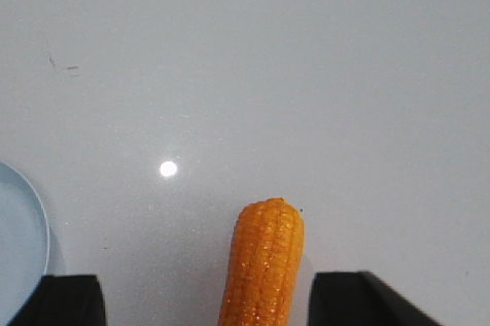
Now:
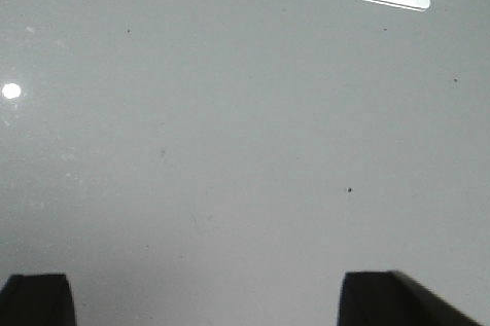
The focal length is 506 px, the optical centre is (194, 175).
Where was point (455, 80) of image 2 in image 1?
out of view
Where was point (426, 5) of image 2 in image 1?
out of view
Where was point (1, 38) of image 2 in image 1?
[160, 229]
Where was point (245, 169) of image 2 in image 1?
out of view
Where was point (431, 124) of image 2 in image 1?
out of view
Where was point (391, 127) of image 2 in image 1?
out of view
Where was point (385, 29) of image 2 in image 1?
out of view
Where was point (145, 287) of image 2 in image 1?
out of view
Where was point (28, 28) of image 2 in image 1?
[188, 215]
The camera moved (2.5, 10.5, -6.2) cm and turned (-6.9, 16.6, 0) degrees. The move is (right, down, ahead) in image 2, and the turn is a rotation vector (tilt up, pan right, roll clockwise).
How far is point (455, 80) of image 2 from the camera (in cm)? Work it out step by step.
In image 1: out of view, so can't triangulate
Estimated depth: about 46.8 cm
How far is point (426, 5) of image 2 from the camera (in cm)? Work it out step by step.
In image 1: out of view, so can't triangulate
Estimated depth: about 49.9 cm
